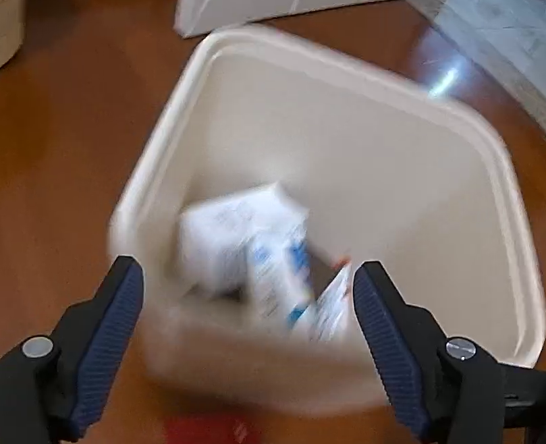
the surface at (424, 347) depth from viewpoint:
8.6 cm.
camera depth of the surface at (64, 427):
6.6 cm.
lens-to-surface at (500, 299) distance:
23.2 cm.
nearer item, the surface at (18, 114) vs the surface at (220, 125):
The surface at (220, 125).
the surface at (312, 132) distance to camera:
33.4 cm.
